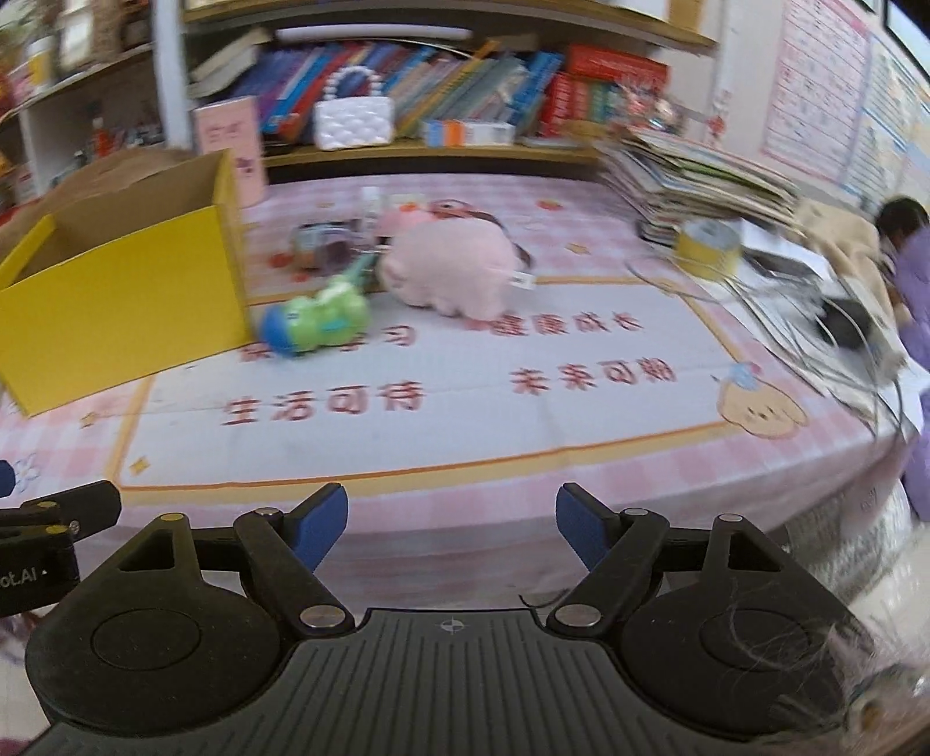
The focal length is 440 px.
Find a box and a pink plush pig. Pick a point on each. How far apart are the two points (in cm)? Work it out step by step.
Box: at (133, 292), depth ≈ 24.0 cm
Pink plush pig: at (457, 266), depth ≈ 30.6 cm
Offset in the image plane ≈ 22.7 cm
Depth offset = 30.6 - 24.0 = 6.6 cm
Distance = sqrt(offset in the image plane^2 + depth offset^2) = sqrt(22.7^2 + 6.6^2) = 23.6 cm
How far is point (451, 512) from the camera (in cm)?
22.6
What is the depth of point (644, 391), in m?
0.299
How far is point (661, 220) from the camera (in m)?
0.531
